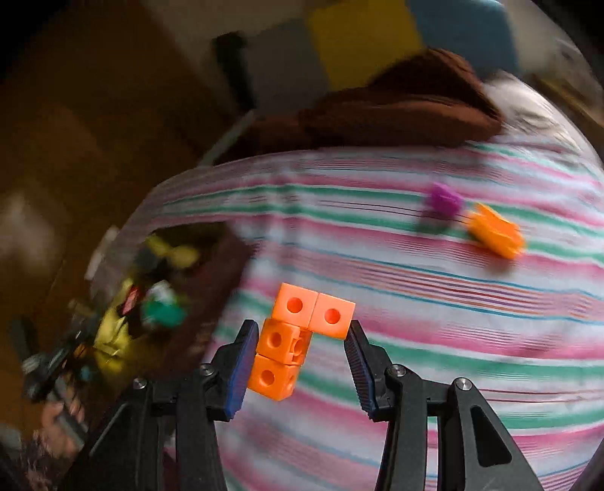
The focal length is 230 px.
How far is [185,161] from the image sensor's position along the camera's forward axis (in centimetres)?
111.5

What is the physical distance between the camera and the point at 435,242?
0.210 m

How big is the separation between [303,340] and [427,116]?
337mm

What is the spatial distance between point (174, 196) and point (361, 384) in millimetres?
710

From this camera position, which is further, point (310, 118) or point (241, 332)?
point (310, 118)

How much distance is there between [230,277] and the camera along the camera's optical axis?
0.262 m

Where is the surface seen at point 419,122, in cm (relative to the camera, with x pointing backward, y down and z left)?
(-26.1, -20.7, -17.3)

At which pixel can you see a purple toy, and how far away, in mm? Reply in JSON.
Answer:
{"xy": [446, 199], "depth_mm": 198}

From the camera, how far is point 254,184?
40.2 centimetres

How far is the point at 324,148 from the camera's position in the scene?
1.259ft

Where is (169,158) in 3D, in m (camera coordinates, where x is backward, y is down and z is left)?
(-1.019, -0.575, 0.714)

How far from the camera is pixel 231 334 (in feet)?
0.768

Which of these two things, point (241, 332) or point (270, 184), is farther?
point (270, 184)

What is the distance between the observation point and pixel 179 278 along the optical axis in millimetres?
345

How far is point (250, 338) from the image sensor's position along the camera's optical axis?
102mm

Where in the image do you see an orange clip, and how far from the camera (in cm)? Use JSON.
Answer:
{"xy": [496, 230], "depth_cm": 16.6}

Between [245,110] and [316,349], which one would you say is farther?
[245,110]

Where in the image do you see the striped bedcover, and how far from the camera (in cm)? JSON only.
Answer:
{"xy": [453, 302], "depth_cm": 17.3}

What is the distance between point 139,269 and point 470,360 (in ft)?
1.739

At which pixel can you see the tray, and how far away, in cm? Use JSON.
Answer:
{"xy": [226, 264], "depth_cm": 25.5}

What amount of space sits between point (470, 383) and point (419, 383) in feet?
0.071
